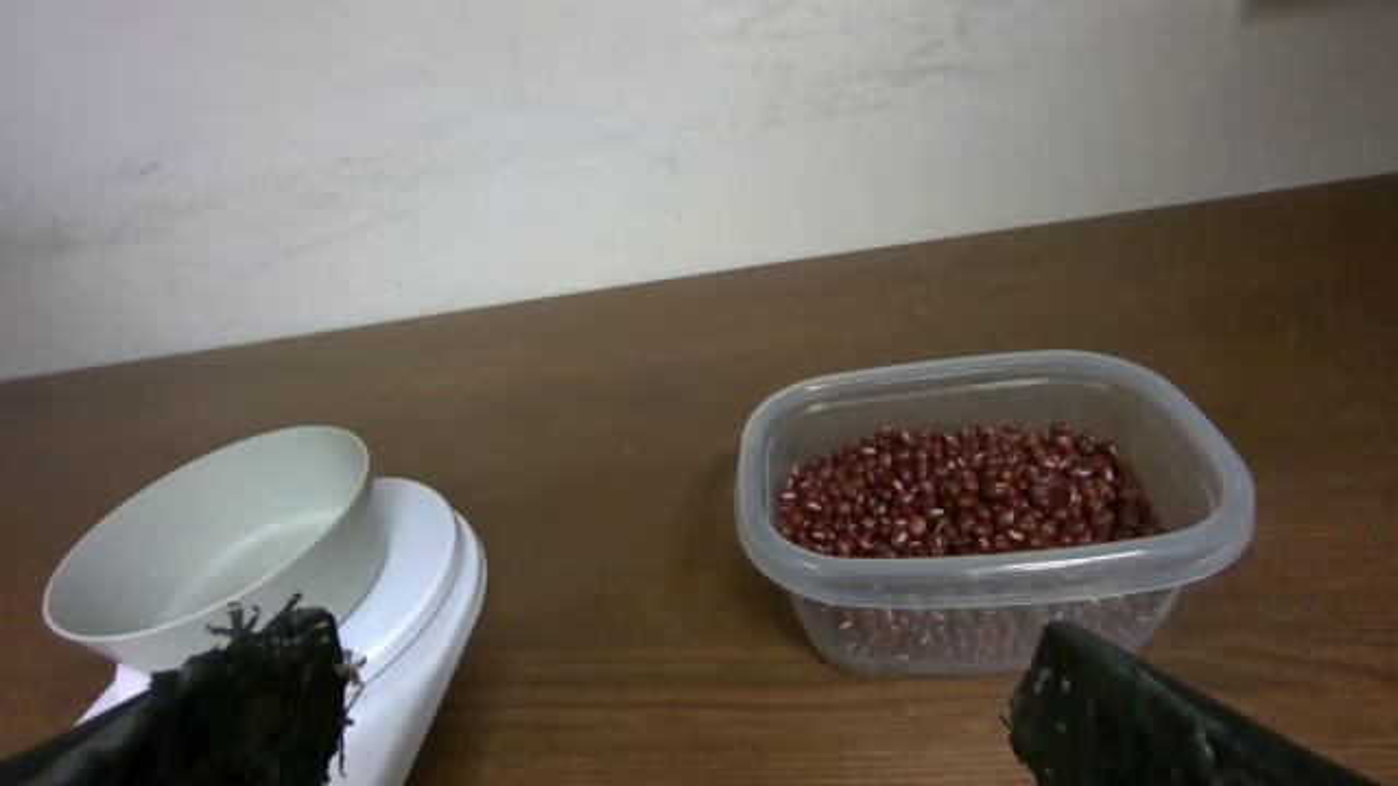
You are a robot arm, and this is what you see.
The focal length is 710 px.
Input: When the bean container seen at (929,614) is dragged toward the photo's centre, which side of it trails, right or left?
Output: Right
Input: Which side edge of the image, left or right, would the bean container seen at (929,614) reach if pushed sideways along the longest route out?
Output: Left
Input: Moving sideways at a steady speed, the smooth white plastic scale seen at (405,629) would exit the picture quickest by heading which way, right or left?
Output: Left
